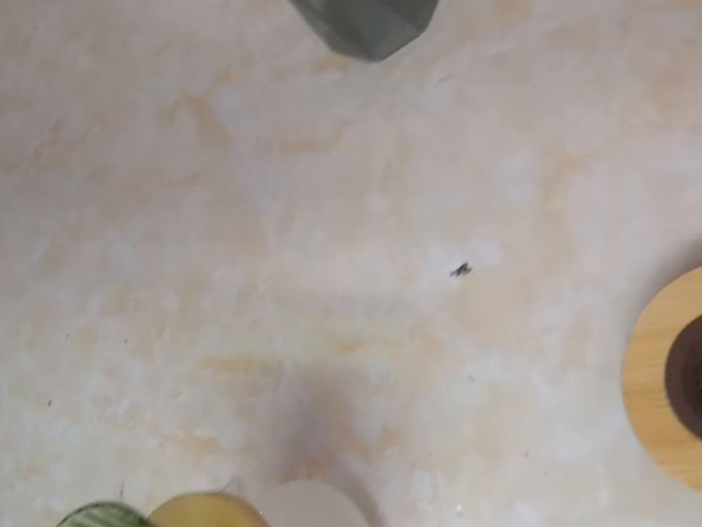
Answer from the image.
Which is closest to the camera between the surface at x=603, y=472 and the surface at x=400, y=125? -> The surface at x=603, y=472.
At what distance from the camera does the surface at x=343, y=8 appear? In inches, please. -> Around 16.4 inches.
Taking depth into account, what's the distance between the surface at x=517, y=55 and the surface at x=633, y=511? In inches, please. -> Around 9.7 inches.
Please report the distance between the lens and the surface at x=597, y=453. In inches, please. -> Around 13.1 inches.
